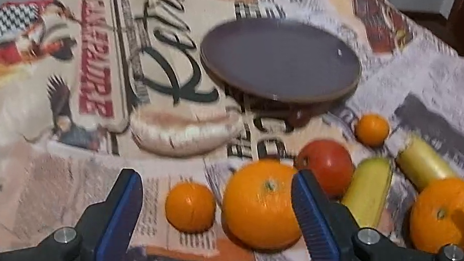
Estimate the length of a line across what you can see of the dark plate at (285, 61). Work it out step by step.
Real span ≈ 18.7 cm
Edges: (202, 42), (358, 77)
Span in pixels = √((358 - 202)² + (77 - 42)²) = 160 px
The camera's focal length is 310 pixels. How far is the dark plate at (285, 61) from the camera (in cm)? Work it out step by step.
Distance = focal length · real span / span in pixels = 310 · 18.7 / 160 = 36.2 cm
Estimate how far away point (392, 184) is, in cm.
23.7
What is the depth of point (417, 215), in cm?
18.4
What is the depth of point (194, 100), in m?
0.31
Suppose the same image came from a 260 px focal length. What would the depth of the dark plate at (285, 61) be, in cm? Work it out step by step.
Distance = focal length · real span / span in pixels = 260 · 18.7 / 160 = 30.4 cm
